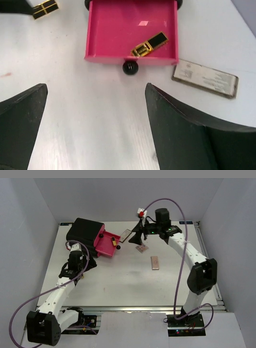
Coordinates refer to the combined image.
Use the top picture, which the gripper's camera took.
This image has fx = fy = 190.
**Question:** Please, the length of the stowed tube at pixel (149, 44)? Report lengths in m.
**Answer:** approximately 0.077 m

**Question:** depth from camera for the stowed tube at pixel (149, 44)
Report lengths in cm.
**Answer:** approximately 36.5 cm

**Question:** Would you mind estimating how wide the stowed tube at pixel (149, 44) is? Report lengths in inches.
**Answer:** approximately 0.9 in

